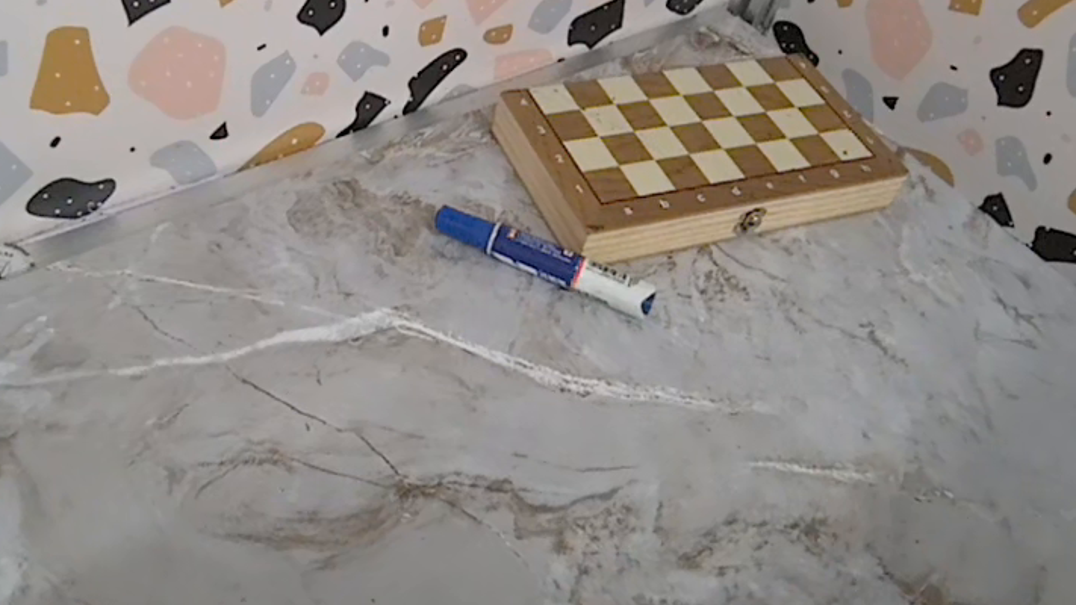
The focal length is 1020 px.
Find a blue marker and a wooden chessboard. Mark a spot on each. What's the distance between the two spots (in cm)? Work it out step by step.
Blue marker: at (486, 235), depth ≈ 57.6 cm
Wooden chessboard: at (668, 159), depth ≈ 61.7 cm
Difference in the image plane ≈ 12.1 cm
Depth difference = 61.7 − 57.6 = 4.1 cm
Straight-line distance = √(difference in the image plane² + depth difference²) = √(12.1² + 4.1²) = 12.8 cm
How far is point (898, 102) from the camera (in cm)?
78.2
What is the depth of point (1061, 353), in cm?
61.0
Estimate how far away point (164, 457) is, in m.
0.467
